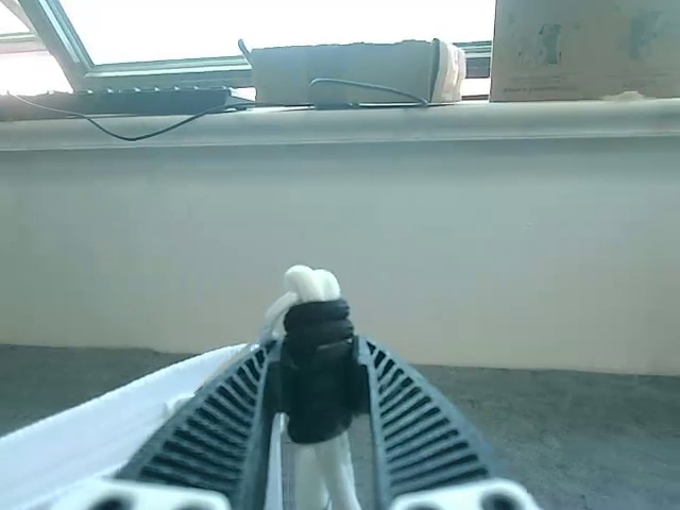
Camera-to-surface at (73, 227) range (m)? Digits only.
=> 0.538
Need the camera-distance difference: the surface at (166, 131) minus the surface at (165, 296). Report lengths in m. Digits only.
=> -0.093
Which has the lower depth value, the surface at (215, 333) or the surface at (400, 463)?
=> surface at (400, 463)
